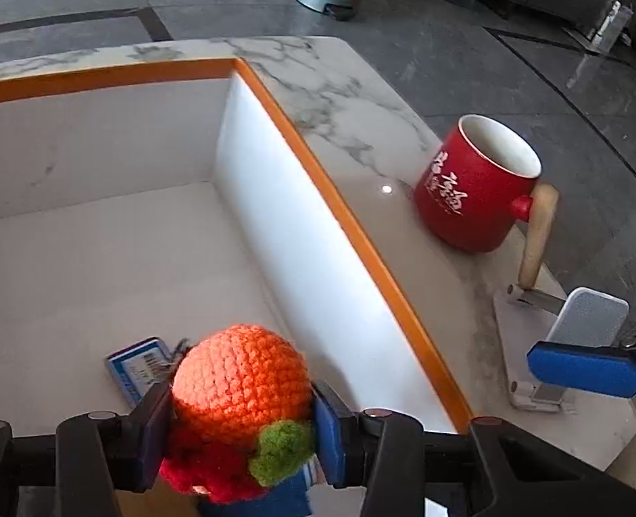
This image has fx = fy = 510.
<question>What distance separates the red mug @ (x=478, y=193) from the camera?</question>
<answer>38.4 centimetres</answer>
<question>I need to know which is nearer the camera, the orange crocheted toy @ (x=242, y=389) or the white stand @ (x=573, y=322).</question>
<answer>The orange crocheted toy</answer>
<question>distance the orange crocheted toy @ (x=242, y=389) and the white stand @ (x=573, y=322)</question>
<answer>28.1 centimetres</answer>
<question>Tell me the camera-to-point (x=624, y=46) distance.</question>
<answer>325.2 centimetres</answer>
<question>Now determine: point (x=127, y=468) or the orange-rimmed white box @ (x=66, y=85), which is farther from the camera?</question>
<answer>The orange-rimmed white box @ (x=66, y=85)</answer>
